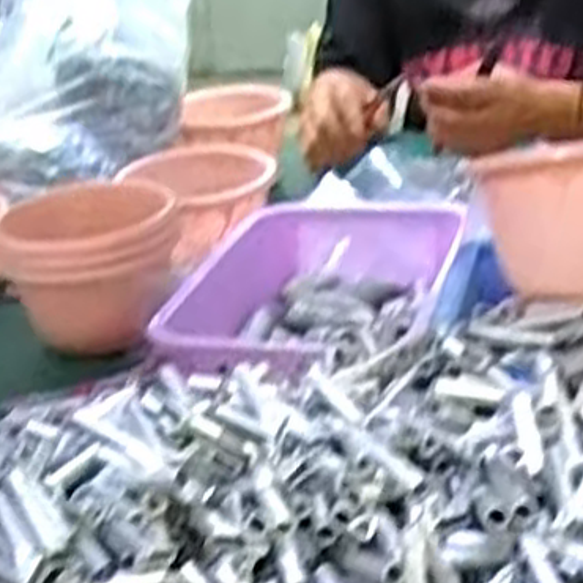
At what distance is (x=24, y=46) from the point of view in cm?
108.5

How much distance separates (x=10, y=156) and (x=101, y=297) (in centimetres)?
23.8

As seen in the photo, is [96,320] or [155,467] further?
[96,320]

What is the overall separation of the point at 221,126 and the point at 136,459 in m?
0.736

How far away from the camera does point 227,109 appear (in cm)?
122.7

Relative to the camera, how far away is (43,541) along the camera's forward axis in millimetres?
430

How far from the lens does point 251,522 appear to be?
468 millimetres

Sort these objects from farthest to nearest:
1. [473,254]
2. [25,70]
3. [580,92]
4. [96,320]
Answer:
[25,70] > [580,92] > [96,320] > [473,254]

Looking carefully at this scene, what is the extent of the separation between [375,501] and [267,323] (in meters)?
0.359

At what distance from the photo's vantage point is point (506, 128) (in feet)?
3.192

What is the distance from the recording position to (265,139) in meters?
1.172

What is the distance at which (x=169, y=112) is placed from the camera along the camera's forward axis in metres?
1.078

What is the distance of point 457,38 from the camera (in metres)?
1.307

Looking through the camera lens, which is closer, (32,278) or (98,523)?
(98,523)

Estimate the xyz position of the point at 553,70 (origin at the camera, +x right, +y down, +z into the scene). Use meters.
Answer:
(0.300, -0.253, 1.270)

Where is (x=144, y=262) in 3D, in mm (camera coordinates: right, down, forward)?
(-118, -23, 856)

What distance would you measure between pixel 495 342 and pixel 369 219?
34.7cm

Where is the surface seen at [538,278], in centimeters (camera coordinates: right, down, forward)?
(14.6, -0.8, 64.9)

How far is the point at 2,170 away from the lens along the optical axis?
1.019 meters

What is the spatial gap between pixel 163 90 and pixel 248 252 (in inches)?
9.83

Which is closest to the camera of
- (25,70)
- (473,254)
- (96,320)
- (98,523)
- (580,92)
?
(98,523)

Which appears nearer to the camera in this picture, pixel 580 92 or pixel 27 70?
pixel 580 92

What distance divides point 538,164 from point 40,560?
0.369 metres
